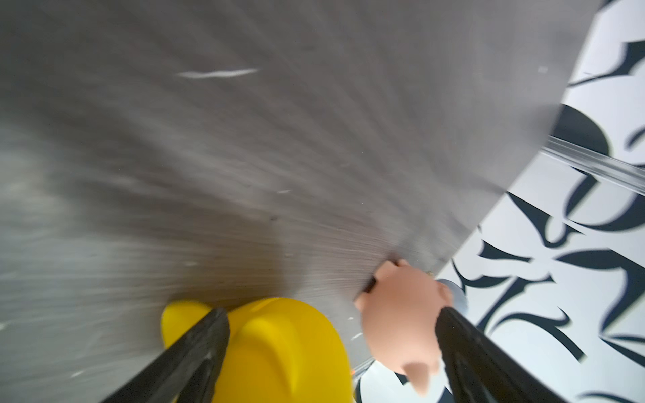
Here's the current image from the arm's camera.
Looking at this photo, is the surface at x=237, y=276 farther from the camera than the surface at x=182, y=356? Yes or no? yes
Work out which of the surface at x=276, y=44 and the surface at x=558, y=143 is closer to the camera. surface at x=276, y=44
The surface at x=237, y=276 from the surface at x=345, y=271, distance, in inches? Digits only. 4.8
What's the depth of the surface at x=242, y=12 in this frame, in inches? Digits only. 2.9
